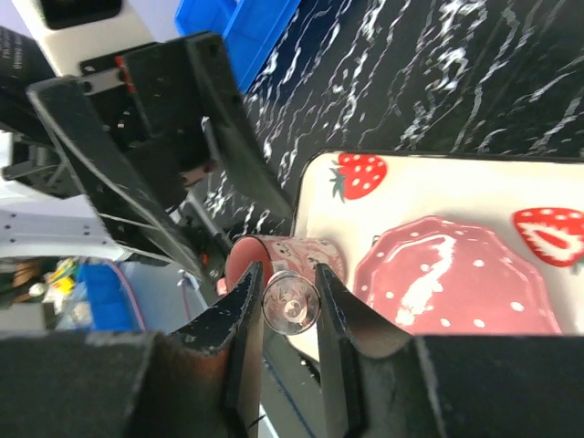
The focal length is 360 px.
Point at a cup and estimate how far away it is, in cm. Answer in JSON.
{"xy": [280, 253], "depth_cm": 36.5}
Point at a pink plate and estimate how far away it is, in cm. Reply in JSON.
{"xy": [436, 276], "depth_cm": 34.1}
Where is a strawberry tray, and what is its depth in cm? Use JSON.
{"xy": [356, 198], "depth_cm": 42.9}
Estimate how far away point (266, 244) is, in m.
0.365
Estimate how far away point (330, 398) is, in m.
0.076
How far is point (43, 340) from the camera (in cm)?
3.4
